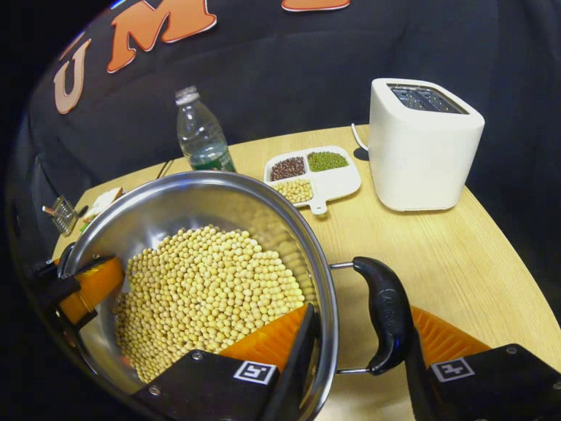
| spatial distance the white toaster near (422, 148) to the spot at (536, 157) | 19 in |
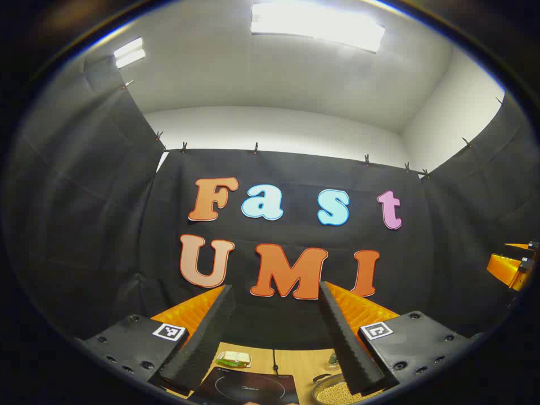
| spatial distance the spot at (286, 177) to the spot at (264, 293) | 29 in |
